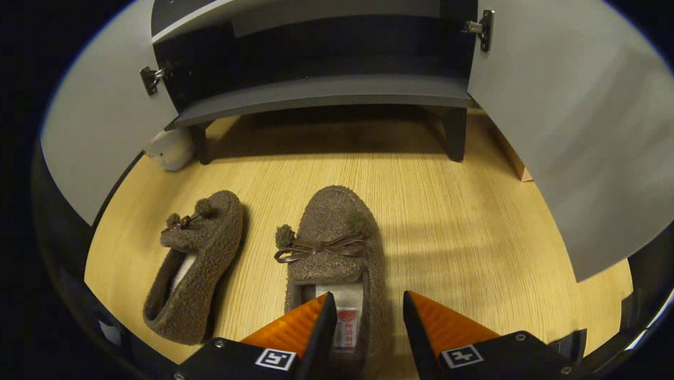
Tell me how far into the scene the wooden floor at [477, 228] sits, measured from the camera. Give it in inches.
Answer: Measured from the camera, the wooden floor at [477, 228] is 10.3 inches away.
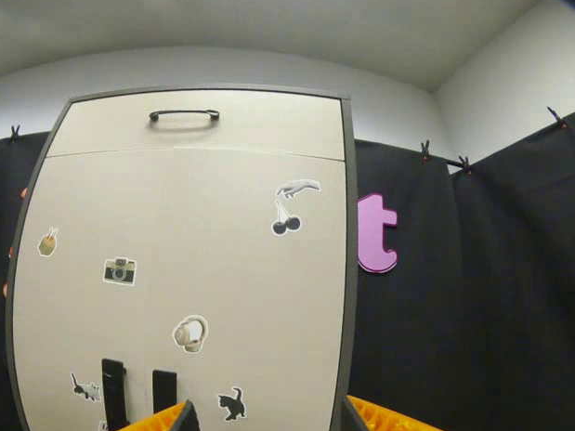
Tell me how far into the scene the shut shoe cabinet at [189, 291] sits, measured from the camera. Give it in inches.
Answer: Measured from the camera, the shut shoe cabinet at [189, 291] is 12.8 inches away.
